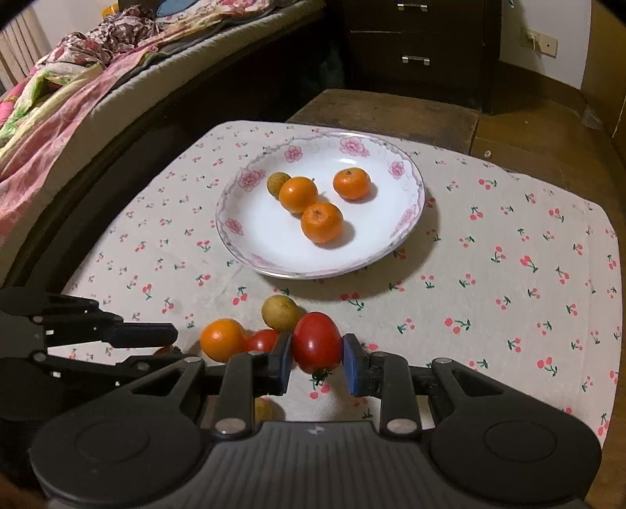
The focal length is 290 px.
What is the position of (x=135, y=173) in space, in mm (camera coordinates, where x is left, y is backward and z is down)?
(292, -391, -161)

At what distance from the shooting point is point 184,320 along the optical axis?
0.242 metres

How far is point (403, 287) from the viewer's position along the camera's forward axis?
220 millimetres

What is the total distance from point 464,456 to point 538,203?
290 mm

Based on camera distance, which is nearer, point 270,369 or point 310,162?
point 270,369

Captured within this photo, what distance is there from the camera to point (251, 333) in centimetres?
22.4

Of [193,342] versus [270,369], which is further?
[193,342]

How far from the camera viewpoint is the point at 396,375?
0.275 ft

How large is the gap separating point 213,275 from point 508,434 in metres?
0.259

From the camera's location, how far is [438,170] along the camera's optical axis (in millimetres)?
274

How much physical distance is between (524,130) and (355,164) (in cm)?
87.1

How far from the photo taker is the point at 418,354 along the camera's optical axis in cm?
19.0

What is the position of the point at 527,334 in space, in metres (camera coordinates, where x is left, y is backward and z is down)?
(-0.160, -0.174, 0.047)

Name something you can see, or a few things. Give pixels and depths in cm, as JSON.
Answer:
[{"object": "pale fruit", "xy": [266, 409], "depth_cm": 17.6}]

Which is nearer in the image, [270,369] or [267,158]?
[270,369]

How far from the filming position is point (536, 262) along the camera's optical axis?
0.201 m

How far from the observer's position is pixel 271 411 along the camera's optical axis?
0.182 metres

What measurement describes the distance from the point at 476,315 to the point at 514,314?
34 millimetres
